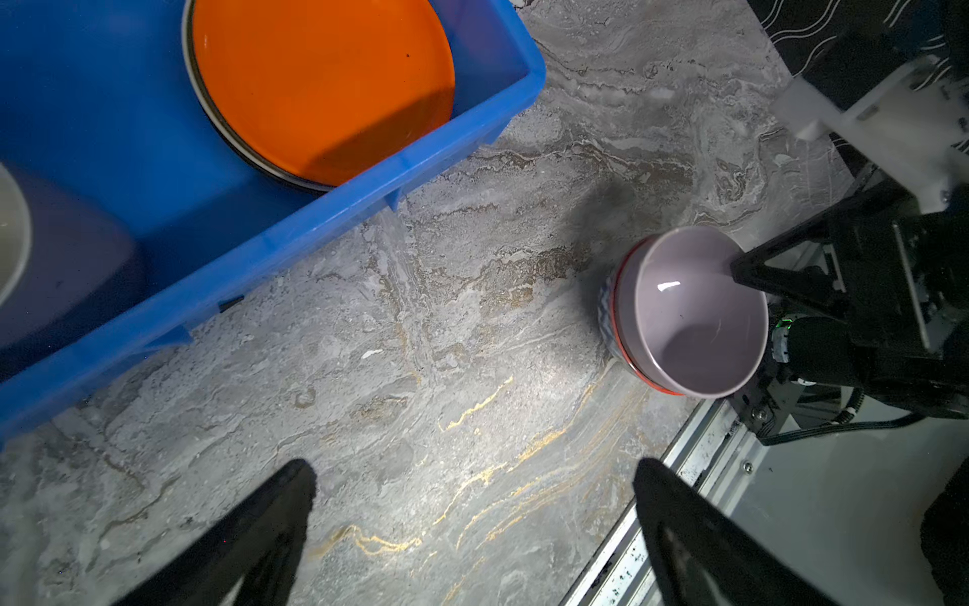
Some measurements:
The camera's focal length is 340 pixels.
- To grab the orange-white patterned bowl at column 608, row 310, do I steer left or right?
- Right.
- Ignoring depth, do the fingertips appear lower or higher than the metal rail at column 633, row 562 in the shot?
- Higher.
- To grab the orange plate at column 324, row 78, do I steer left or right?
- Left.
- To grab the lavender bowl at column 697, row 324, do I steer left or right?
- Right.
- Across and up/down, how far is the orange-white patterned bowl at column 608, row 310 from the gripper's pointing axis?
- Right 10 cm, down 4 cm.
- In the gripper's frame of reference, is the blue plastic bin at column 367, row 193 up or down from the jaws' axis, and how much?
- Up 5 cm.
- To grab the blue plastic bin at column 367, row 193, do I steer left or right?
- Left.
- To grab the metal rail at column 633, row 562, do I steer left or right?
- Right.
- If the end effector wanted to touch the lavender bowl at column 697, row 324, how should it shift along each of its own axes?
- Right 19 cm, down 7 cm, forward 18 cm.
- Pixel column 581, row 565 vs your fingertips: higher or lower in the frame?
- Lower.
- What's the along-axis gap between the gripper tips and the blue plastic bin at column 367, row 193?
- Roughly 11 cm.
